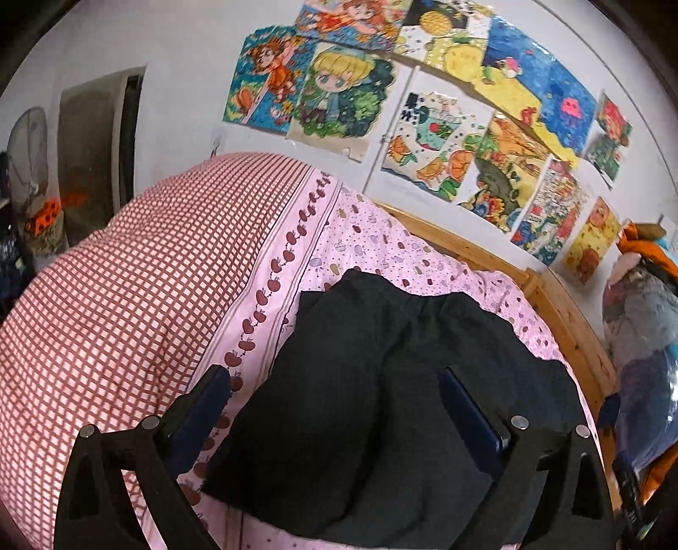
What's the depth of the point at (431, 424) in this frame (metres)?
0.153 metres
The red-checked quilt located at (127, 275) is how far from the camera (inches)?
7.5 inches
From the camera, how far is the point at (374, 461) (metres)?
0.134 metres
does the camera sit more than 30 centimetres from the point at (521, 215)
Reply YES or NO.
YES
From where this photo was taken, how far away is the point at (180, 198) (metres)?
0.282 metres
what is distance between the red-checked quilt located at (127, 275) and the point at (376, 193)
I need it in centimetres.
73.6 centimetres
